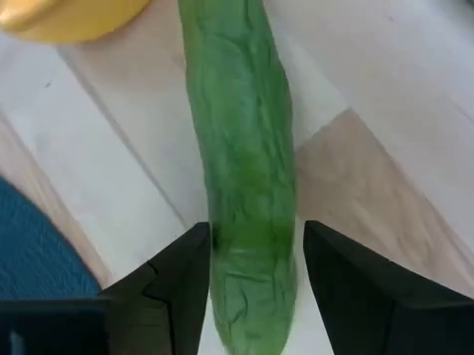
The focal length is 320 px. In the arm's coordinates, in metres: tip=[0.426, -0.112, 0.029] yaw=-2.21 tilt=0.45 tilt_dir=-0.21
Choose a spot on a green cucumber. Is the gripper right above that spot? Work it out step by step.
Green cucumber: pixel (238, 90)
Spot straight below the gripper: (256, 236)
Error right in the picture ≈ -0.006 m
Error up in the picture ≈ 0.049 m
Picture right, in the arm's axes = (cos(yaw), sin(yaw)) = (cos(-2.21), sin(-2.21)) = (-0.597, -0.803)
Picture up, in the arm's axes = (-sin(yaw), cos(yaw)) = (0.803, -0.597)
Move = error right × picture right + error up × picture up = -0.006 × (-0.597, -0.803) + 0.049 × (0.803, -0.597) = (0.043, -0.024) m
New position = tip + move = (0.426, -0.112) + (0.043, -0.024) = (0.469, -0.136) m
Length of the move = √(0.043² + (-0.024)²) = 0.049 m
Lined up (within 0.02 m)? 0.049 ≥ 0.02, so no
